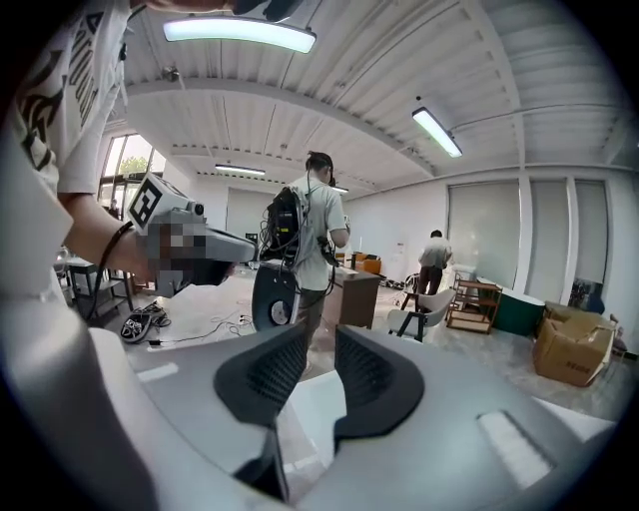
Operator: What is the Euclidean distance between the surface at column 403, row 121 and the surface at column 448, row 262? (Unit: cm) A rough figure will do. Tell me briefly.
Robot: Approximately 283 centimetres.
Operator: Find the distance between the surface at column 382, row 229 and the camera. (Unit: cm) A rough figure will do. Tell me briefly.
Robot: That's 445 centimetres.
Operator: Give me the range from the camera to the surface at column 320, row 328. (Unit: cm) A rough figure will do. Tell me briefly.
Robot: It's 183 centimetres away.
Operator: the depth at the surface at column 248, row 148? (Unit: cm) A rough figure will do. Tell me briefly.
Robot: Looks like 276 centimetres.
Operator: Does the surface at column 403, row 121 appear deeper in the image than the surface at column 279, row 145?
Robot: no
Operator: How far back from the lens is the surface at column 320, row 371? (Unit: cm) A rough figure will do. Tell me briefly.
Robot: It's roughly 115 centimetres from the lens.
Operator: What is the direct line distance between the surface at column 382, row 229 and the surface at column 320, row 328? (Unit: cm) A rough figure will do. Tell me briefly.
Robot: They're about 368 centimetres apart.
